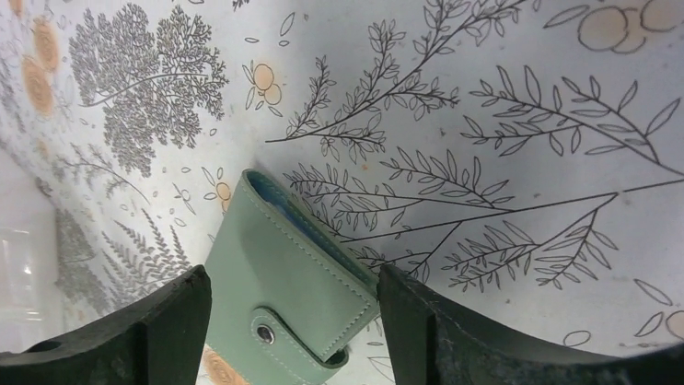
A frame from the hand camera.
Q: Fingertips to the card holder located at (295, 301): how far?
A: ~1.7 cm
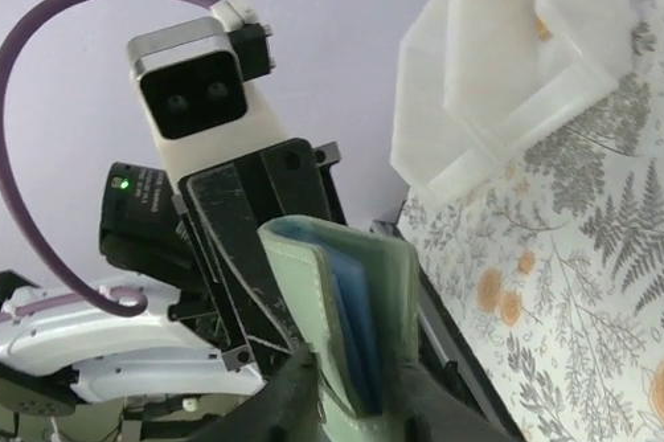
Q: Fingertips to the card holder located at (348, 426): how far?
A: ~2.4 cm
